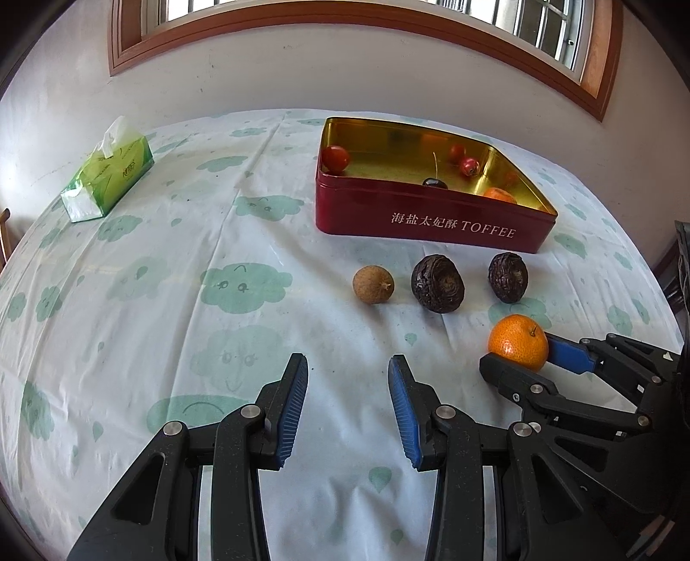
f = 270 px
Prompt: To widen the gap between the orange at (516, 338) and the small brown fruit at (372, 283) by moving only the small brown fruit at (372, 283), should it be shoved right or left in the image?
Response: Left

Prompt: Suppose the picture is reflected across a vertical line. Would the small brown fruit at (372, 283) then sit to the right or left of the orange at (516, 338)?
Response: Right

